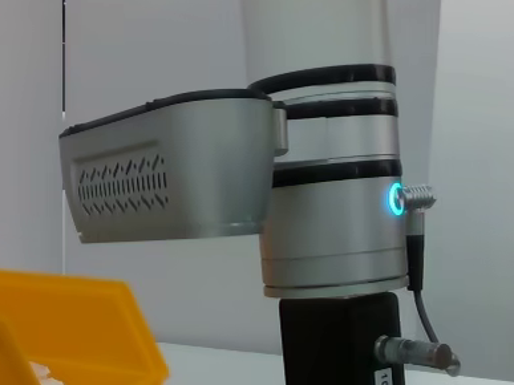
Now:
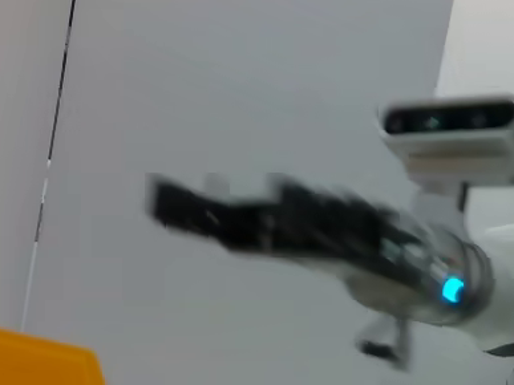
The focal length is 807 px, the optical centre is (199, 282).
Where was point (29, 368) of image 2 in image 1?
[67, 305]
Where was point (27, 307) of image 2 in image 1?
[64, 254]
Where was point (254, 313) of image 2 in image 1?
hidden
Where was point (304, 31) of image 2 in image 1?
out of view
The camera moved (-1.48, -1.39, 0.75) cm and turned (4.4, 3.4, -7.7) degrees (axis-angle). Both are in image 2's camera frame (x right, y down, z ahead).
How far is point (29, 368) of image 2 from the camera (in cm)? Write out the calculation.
Same point in image 1: (67, 305)
Lens distortion: small
Without the rotation = (67, 305) rotated by (-4.4, -3.4, 7.7) degrees = (11, 346)
Shift in y = 346 − 368 = -22 px
Pixels from centre = 346 − 282 = 64 px
Depth = (focal length × move down − pixels from centre × move ahead) / shift = (807 × (-1.39) − 64 × 0.75) / (-22) = (-1121.73 − 48) / (-22) = -1169.73 / (-22) = 53.2 cm
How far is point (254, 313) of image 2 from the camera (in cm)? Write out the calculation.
Same point in image 1: hidden, so can't triangulate
Estimated depth ≈ 83.9 cm
